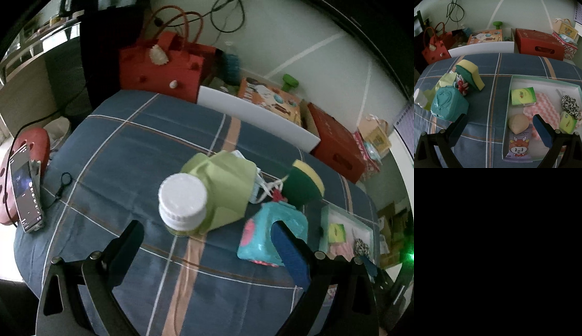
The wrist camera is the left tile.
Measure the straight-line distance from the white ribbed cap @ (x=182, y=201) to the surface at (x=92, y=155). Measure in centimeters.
Estimated: 23.3 centimeters.
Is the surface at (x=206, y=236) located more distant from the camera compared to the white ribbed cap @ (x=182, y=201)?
Yes.
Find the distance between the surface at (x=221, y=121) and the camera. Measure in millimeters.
Depth: 383 millimeters.
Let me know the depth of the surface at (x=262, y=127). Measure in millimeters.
It's roughly 438 millimeters from the lens.
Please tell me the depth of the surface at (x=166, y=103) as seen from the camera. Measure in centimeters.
It's roughly 37.7 centimeters from the lens.
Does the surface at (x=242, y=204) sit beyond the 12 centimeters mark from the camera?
Yes.
